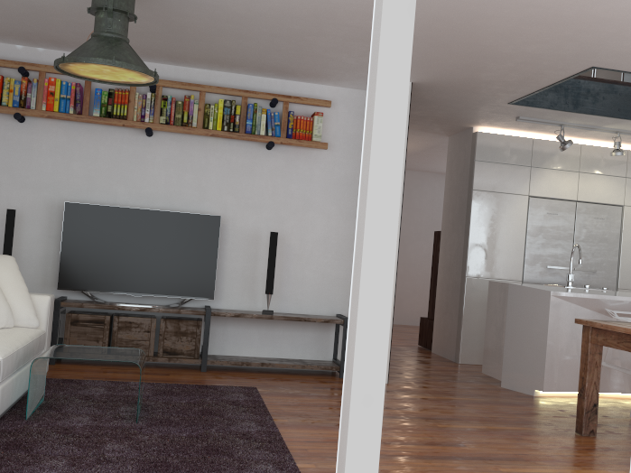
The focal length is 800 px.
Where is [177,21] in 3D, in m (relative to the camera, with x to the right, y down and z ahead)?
(-0.93, -1.45, 5.49)

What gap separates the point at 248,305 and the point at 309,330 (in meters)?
0.57

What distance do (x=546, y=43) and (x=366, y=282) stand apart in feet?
12.1

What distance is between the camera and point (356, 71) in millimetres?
6447

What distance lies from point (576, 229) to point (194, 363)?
4.41 metres

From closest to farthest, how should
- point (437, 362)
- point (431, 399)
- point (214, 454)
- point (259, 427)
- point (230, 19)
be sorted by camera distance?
point (214, 454), point (259, 427), point (230, 19), point (431, 399), point (437, 362)

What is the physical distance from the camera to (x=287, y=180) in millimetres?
7002

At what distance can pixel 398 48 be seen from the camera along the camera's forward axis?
2.03 metres

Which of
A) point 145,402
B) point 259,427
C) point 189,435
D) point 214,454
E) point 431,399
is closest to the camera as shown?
point 214,454

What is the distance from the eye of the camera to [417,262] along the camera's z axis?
510 inches

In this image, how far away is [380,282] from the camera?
2.01m

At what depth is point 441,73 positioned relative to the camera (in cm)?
623

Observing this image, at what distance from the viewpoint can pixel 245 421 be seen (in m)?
4.65

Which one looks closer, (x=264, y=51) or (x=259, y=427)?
(x=259, y=427)

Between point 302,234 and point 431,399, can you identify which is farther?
point 302,234

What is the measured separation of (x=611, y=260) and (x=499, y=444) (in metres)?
4.64

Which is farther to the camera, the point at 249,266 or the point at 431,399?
the point at 249,266

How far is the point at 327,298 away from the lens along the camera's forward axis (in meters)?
7.05

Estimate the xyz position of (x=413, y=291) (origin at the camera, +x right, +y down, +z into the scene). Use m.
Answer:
(1.60, 0.89, 12.94)

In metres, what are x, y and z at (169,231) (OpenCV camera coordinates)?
(-1.19, -0.04, 6.64)

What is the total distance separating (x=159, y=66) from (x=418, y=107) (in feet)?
8.07

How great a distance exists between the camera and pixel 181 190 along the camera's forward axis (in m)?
6.85

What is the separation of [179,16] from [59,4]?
0.78 m
